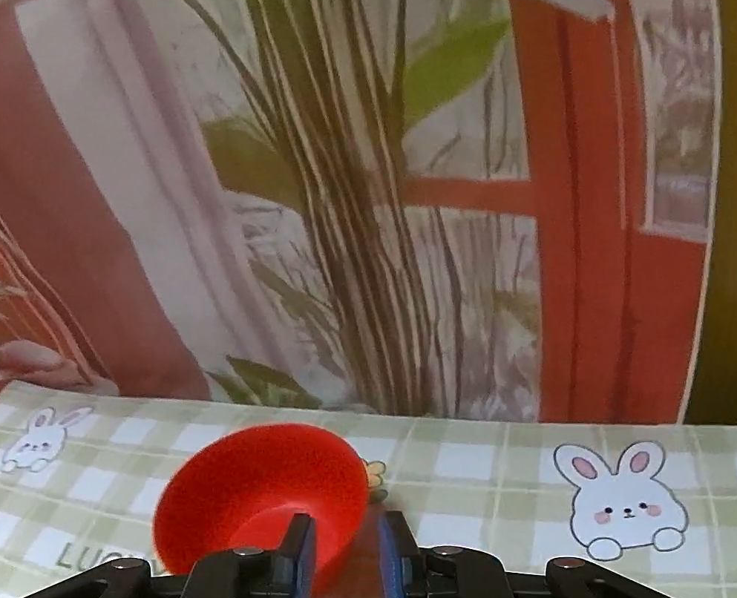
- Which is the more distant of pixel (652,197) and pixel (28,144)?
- In terms of distance to the camera, between pixel (652,197) and pixel (28,144) the larger belongs to pixel (28,144).
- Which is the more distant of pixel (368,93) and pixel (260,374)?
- In terms of distance to the camera, between pixel (368,93) and pixel (260,374) the larger belongs to pixel (260,374).
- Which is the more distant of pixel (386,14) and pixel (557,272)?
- In terms of distance to the camera, between pixel (386,14) and pixel (557,272) the larger belongs to pixel (557,272).
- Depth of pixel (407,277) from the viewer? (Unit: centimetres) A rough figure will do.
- From the lens, pixel (407,277) is about 37 centimeters away.
